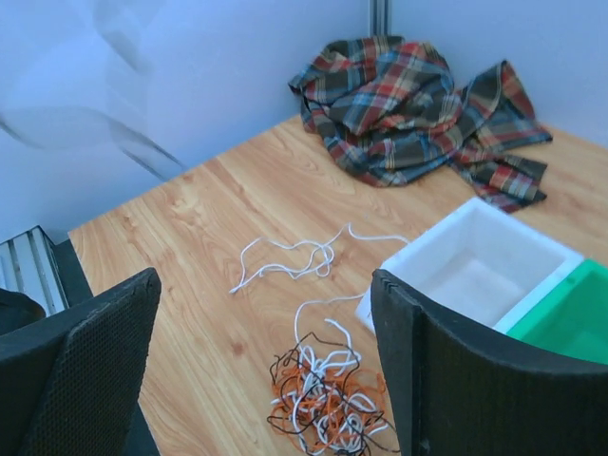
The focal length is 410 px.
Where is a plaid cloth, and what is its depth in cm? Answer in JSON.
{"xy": [416, 105], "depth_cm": 65.0}
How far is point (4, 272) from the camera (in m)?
0.592
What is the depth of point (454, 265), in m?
0.481
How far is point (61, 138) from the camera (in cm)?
60.3
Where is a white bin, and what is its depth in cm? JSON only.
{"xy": [539, 238], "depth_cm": 39.8}
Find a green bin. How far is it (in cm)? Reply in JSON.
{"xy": [606, 318], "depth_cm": 37.6}
